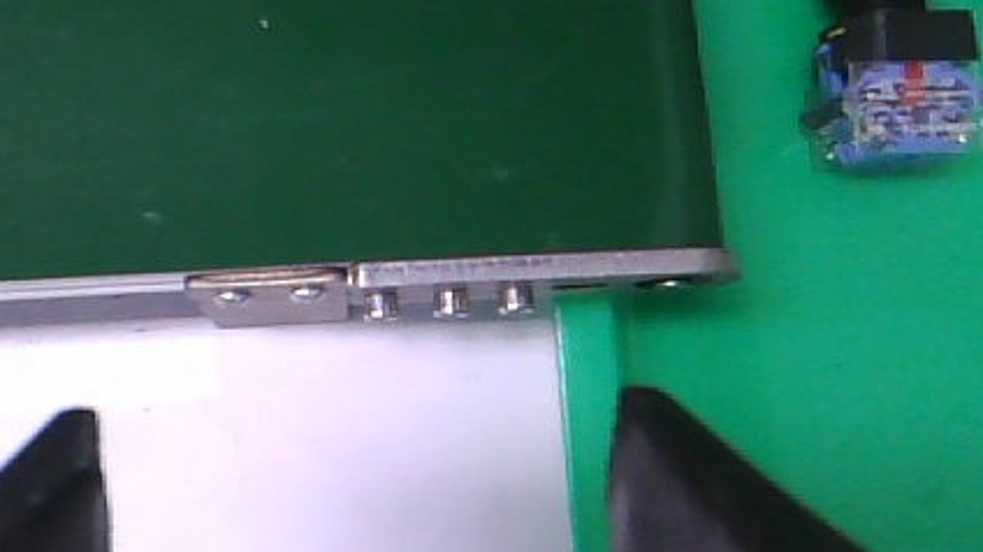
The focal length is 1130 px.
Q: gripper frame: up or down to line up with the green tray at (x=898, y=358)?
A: down
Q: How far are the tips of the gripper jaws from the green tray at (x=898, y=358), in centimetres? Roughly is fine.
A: 22
